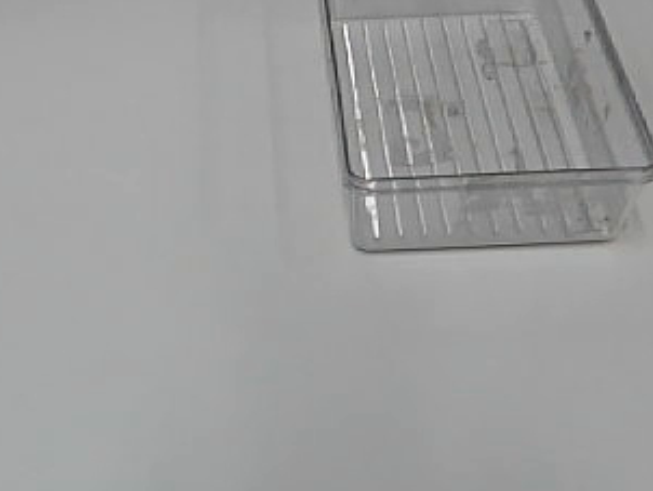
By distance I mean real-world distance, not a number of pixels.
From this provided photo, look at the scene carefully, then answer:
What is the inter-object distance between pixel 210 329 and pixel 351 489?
0.312 feet

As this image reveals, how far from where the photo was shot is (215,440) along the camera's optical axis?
1.352 ft

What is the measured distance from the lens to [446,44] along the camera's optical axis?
590mm

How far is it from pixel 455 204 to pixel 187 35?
20.4 cm

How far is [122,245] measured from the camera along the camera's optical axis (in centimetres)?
48.0

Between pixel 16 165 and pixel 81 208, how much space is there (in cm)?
4.6

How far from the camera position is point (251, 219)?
49.6 centimetres

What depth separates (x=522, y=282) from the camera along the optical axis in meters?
0.475

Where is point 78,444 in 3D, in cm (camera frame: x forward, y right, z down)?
(40.8, -9.6, 7.7)

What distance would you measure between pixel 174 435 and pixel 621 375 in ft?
0.604

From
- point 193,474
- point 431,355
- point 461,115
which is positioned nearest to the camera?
point 193,474

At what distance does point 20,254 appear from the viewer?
475mm

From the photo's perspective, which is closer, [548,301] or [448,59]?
[548,301]

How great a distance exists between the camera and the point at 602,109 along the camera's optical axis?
1.677ft

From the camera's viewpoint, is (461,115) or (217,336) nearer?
(217,336)

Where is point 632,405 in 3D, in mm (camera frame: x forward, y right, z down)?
(433, 122, 64)

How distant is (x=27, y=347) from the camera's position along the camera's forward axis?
1.442 feet

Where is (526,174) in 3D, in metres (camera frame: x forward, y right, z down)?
(0.453, 0.084, -0.030)

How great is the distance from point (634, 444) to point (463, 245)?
0.386ft

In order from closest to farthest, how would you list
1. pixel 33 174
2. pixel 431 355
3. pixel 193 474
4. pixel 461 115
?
1. pixel 193 474
2. pixel 431 355
3. pixel 33 174
4. pixel 461 115

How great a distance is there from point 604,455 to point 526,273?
0.312 feet

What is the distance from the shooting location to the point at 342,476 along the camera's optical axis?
403 millimetres

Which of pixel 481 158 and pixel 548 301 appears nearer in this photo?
pixel 548 301
